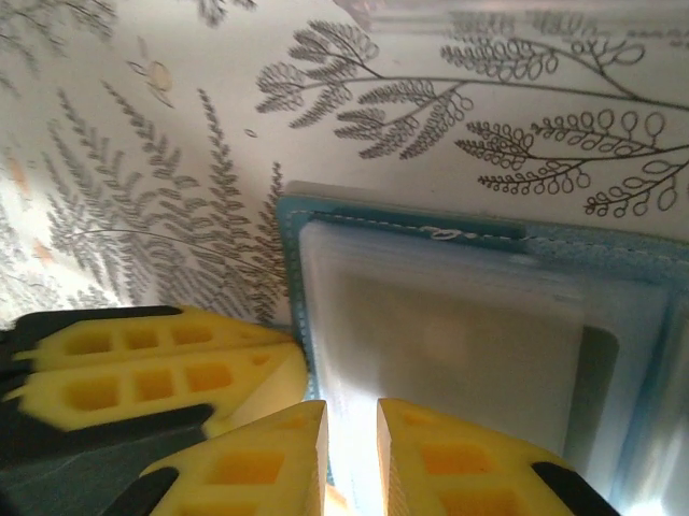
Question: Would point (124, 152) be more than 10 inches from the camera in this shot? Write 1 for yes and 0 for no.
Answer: 0

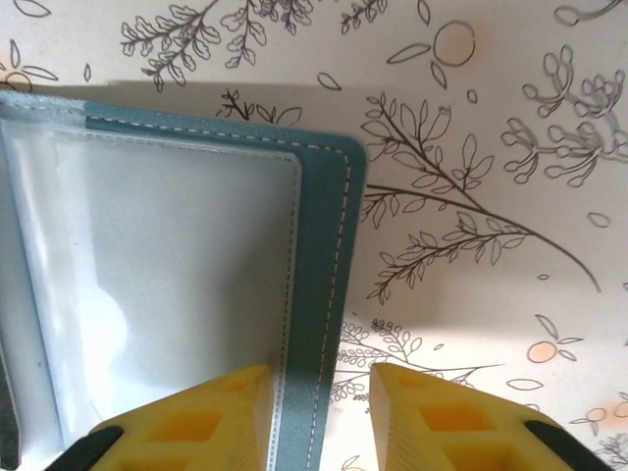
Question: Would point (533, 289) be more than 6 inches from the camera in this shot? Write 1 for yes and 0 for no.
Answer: 0

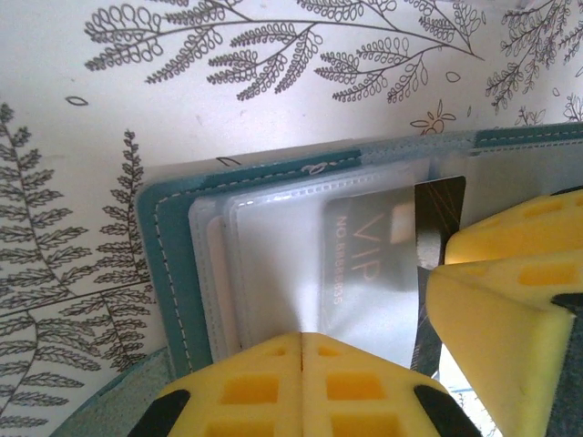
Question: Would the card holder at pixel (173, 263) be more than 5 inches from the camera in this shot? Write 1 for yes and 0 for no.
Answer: 0

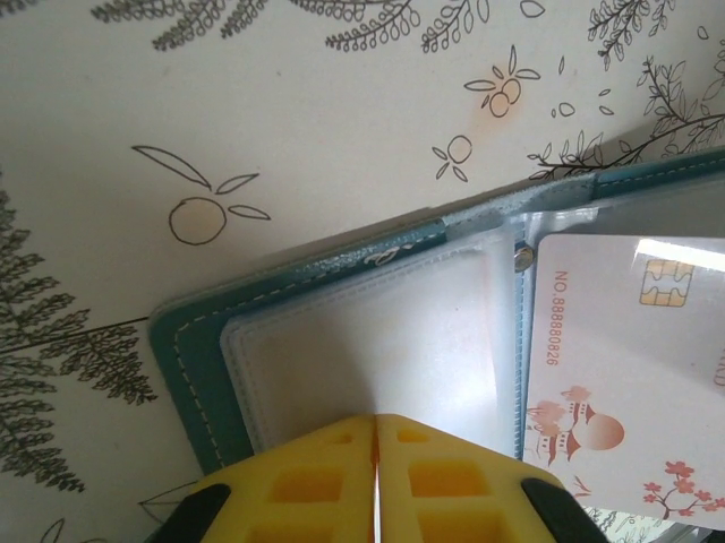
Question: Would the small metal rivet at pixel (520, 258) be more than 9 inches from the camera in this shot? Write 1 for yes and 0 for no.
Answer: 0

